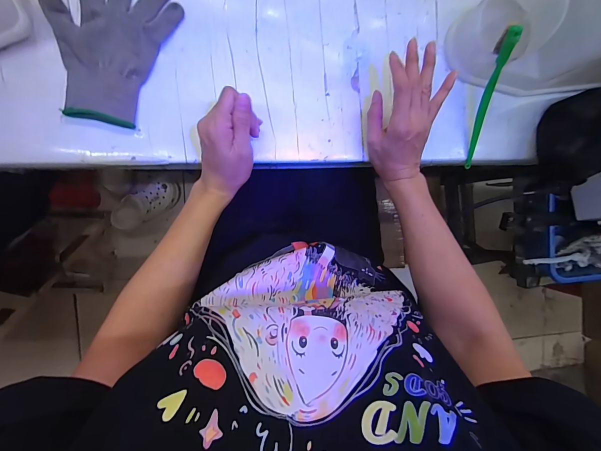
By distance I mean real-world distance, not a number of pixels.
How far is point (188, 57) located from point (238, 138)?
14.1cm

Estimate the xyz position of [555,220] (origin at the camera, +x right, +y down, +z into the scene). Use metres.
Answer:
(0.522, -0.010, 0.598)

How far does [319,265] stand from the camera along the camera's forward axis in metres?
0.35

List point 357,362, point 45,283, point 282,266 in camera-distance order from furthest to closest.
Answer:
point 45,283, point 282,266, point 357,362

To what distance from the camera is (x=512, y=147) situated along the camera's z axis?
42.9 cm

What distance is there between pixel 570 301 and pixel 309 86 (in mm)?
1622

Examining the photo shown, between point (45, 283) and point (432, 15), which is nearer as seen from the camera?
point (432, 15)

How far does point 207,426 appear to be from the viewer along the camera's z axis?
0.17 metres

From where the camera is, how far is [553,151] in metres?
0.42

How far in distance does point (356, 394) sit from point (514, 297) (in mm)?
1513

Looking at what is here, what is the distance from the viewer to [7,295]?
66.2 centimetres

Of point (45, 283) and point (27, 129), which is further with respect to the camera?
point (45, 283)

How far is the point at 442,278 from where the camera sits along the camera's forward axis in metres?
0.32

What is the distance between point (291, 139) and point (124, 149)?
203 millimetres

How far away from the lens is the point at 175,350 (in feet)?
0.65

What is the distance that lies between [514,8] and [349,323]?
0.45 meters

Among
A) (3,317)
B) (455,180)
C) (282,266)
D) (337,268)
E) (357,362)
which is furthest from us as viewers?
(455,180)

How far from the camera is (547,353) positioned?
1.40 m

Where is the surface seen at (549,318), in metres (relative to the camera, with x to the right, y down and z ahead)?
(1.185, 0.441, 1.390)

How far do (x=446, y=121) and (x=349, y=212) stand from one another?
7.52 inches

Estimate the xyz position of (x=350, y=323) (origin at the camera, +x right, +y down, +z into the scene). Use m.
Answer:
(0.038, 0.074, 0.222)

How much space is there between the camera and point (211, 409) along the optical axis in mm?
171
